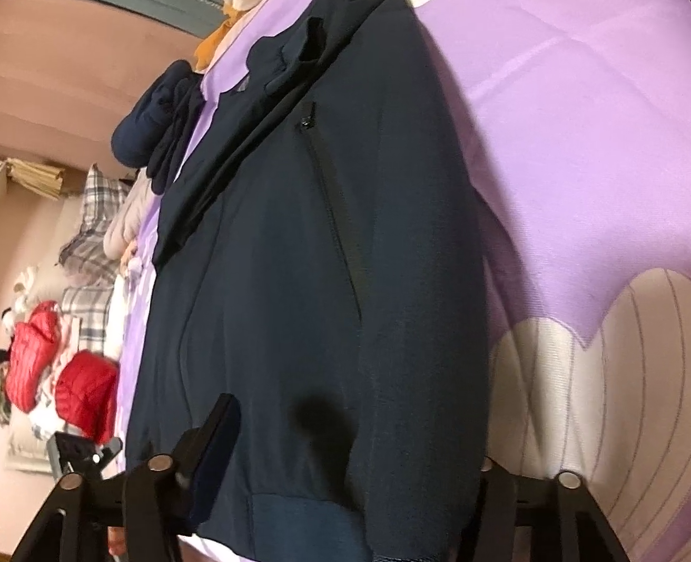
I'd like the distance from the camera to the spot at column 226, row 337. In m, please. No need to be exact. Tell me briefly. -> Estimated at 0.19 m.
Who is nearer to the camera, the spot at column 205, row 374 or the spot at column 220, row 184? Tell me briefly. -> The spot at column 205, row 374 is the nearer one.
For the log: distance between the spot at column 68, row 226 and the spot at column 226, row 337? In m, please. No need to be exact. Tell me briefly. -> It's about 1.82 m.
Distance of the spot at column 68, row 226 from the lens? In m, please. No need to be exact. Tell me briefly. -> It's roughly 1.28 m from the lens.
